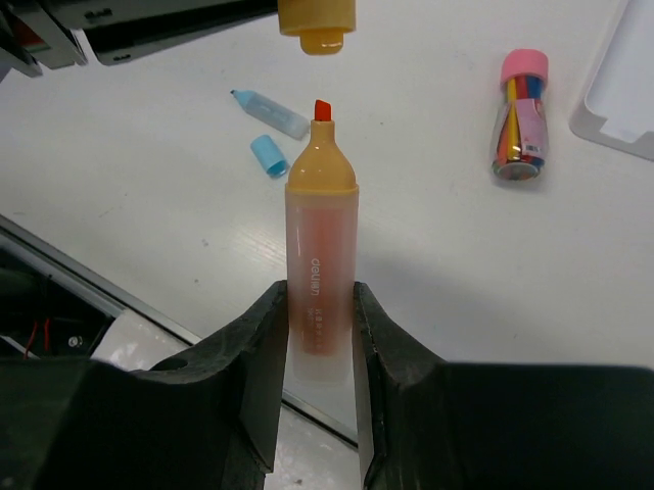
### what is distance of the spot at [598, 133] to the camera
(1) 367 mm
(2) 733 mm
1

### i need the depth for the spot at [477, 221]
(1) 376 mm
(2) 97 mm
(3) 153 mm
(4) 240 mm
1

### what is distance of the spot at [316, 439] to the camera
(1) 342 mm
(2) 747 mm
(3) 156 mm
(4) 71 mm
1

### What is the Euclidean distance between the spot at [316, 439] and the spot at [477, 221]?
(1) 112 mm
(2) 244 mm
2

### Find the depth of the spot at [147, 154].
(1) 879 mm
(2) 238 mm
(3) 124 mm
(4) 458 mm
4

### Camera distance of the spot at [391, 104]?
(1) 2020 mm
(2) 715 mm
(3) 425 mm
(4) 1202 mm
3

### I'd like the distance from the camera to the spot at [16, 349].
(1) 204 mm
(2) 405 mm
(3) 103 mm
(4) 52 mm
2

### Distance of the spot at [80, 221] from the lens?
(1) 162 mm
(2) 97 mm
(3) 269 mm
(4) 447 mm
4

